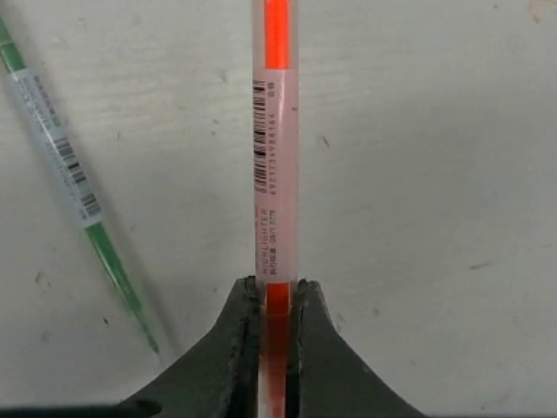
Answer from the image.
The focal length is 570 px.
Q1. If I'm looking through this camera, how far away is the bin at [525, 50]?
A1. I don't see any bin in this image.

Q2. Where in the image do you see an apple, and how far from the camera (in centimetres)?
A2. I'd need a view that shows the apple, and this one doesn't.

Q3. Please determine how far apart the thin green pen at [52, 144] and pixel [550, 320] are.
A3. I'd say 20.2 centimetres.

